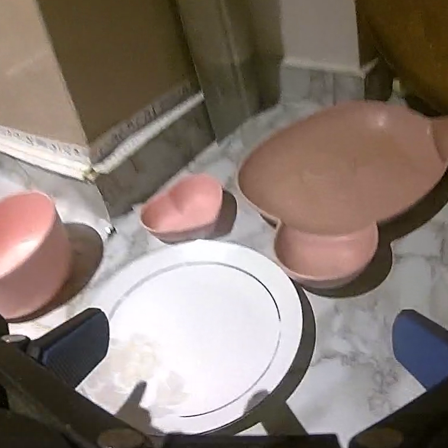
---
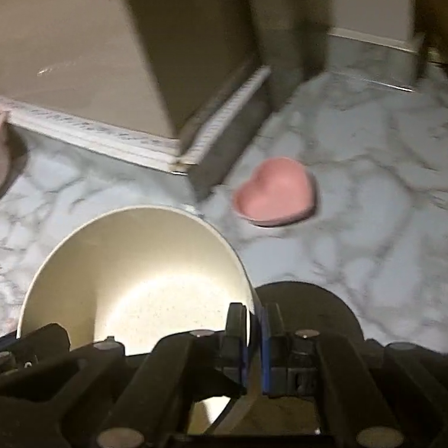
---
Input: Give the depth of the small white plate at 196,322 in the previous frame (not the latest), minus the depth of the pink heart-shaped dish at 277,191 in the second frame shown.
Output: -12.2 cm
